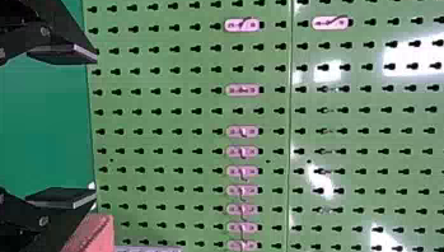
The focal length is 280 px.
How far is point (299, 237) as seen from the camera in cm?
71.4

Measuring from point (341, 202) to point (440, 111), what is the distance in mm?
314

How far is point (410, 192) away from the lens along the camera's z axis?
0.685m

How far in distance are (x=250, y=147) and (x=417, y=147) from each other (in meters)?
0.400

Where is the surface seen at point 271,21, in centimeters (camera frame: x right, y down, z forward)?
(11.5, -24.2, 64.3)

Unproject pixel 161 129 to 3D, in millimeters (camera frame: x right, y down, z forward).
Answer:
(-154, 8, 689)

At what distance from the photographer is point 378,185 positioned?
2.250 feet

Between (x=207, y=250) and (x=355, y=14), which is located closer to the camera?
(x=355, y=14)

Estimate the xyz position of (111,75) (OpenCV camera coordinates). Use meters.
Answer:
(-0.277, -0.126, 0.675)

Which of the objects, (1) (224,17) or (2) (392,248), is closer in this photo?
(1) (224,17)

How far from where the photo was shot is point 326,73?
0.652m

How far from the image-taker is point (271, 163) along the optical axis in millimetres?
690

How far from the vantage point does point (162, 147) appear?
695mm

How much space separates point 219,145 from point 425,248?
58.0 cm

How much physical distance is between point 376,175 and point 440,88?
24.6 cm

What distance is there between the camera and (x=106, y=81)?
26.70 inches

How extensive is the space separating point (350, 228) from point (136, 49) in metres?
0.706

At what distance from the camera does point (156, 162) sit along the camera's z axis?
27.61 inches

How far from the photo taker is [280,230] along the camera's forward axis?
72.6cm

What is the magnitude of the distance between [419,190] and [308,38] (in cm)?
46.5
